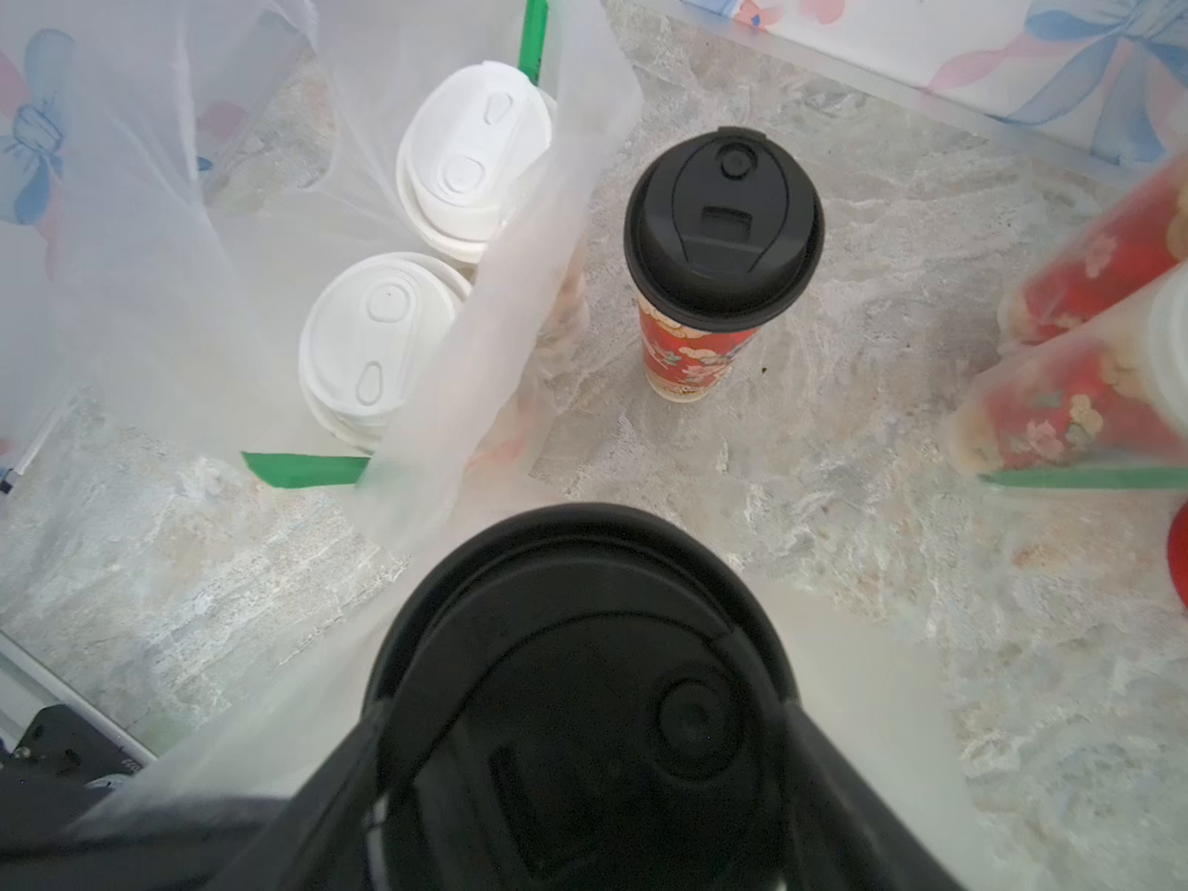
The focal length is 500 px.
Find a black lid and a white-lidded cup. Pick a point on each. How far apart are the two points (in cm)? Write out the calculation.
Black lid: at (725, 227), depth ≈ 21.7 cm
White-lidded cup: at (383, 313), depth ≈ 22.0 cm
Offset across the image ≈ 15.3 cm
Depth offset = 22.0 - 21.7 = 0.3 cm
Total distance = sqrt(offset across the image^2 + depth offset^2) = sqrt(15.3^2 + 0.3^2) = 15.3 cm
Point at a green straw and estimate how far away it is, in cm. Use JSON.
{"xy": [532, 66], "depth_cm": 24.0}
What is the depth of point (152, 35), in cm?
15.7
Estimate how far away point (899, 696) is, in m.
0.338
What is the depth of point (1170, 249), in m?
0.256
